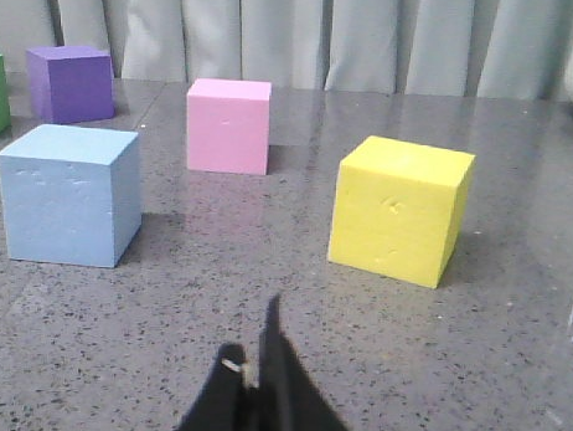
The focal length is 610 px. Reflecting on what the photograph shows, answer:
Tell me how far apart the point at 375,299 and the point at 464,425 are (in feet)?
0.295

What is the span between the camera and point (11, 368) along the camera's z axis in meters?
0.246

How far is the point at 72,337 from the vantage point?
268 millimetres

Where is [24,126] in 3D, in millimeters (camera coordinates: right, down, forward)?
(-239, -82, 546)

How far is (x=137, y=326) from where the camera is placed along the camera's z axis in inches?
11.02

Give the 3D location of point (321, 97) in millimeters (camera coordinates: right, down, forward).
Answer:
(41, -139, 728)

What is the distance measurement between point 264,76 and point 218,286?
488 millimetres

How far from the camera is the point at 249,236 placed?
1.229 ft

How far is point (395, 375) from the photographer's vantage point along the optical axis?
0.263m

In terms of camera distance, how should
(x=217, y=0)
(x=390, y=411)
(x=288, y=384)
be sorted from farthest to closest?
(x=217, y=0)
(x=390, y=411)
(x=288, y=384)

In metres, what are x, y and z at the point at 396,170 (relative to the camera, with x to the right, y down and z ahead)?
(0.057, -0.023, 0.323)

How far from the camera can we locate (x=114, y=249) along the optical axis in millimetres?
325

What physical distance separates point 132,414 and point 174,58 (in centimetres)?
58.6

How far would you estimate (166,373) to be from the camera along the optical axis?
9.89 inches

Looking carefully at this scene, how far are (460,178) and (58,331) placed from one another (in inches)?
8.31

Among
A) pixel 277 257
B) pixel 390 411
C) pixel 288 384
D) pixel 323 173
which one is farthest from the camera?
pixel 323 173

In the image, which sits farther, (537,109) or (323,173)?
(537,109)

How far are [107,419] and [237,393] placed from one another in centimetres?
15.3

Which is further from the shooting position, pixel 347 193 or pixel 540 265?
pixel 540 265

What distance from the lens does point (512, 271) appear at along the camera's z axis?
1.181ft

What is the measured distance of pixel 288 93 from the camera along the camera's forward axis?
73.7cm

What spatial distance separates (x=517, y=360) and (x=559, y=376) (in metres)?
0.017

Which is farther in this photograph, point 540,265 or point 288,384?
point 540,265
